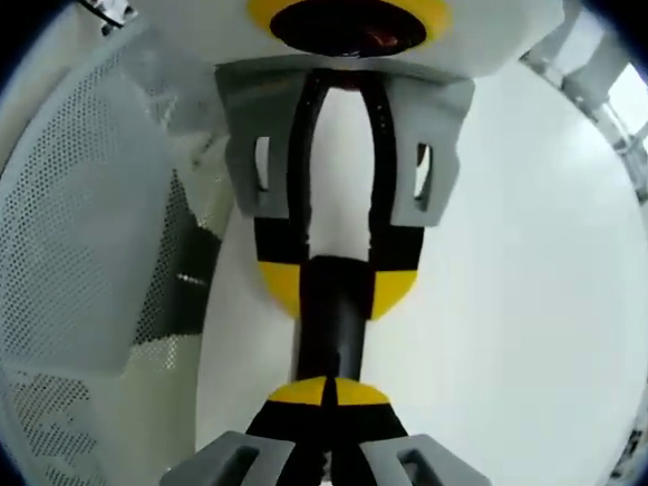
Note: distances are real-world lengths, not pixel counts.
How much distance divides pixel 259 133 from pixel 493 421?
24.8 centimetres

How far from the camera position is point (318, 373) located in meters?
0.122

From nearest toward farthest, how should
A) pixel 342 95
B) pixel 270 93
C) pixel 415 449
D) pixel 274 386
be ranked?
pixel 415 449 → pixel 270 93 → pixel 274 386 → pixel 342 95

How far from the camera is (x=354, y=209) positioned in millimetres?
167

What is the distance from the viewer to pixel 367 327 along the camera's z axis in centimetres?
14.2

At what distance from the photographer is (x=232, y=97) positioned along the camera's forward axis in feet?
0.228

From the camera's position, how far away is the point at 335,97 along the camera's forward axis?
207mm

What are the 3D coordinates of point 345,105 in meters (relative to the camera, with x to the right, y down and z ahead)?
(0.020, -0.136, 0.203)

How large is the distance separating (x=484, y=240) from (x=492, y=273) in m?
0.028

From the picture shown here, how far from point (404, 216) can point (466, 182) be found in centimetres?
13.1

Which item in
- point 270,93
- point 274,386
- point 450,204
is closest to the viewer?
point 270,93

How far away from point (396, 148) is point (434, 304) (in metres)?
0.113

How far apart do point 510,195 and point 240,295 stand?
251 mm

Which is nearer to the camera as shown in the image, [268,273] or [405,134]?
[405,134]

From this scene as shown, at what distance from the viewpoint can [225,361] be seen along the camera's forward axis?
0.439 feet

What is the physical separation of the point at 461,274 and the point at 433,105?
12.7cm

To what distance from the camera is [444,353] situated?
0.134 m

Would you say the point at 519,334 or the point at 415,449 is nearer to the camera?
the point at 415,449

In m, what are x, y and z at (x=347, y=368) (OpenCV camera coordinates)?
(0.014, 0.073, 0.124)

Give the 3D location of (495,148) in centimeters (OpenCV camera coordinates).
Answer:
(18.4, -10.7, 19.2)

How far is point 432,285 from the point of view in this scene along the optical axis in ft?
0.490

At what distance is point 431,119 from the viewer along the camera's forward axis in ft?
0.228

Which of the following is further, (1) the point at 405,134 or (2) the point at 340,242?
(2) the point at 340,242
